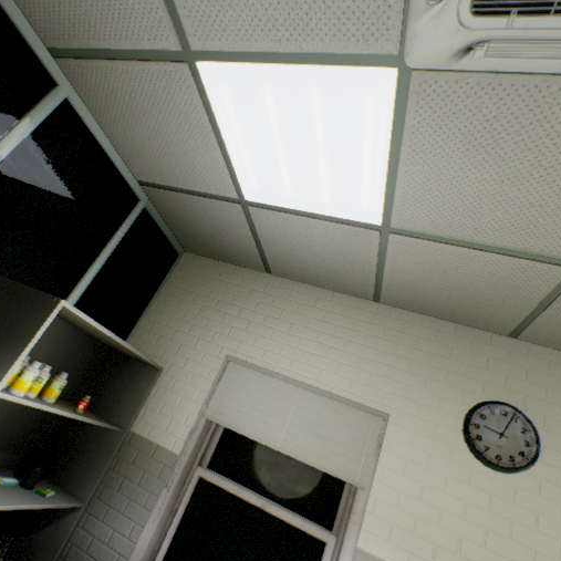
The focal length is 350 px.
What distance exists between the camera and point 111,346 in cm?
285

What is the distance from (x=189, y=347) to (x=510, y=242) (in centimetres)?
250

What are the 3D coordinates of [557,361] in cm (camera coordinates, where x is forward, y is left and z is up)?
(258, -198, -58)

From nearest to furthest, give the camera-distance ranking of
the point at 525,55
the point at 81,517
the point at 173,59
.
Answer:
the point at 525,55
the point at 173,59
the point at 81,517

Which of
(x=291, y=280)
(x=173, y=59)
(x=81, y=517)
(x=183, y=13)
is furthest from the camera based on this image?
(x=291, y=280)

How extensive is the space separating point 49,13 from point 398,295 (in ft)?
9.08

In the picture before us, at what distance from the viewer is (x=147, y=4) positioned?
1.55 metres

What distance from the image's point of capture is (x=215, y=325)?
10.5 ft

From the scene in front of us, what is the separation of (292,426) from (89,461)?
1.52 meters

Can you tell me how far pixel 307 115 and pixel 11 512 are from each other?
3281 mm

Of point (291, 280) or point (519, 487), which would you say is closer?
point (519, 487)

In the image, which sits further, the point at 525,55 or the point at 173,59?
the point at 173,59

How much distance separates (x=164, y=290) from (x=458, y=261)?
103 inches

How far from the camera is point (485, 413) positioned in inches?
96.0

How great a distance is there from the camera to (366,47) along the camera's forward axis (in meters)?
1.37

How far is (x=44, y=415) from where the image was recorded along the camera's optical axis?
8.34 ft

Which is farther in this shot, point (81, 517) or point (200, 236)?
point (200, 236)

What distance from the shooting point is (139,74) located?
74.8 inches

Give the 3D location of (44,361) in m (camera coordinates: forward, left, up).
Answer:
(2.43, 1.65, -0.57)

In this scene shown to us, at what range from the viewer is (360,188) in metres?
1.99

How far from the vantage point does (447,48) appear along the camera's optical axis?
3.97ft

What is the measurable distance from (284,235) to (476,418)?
1839 mm

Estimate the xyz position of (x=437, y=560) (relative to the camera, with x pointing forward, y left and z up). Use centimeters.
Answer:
(213, -93, -167)
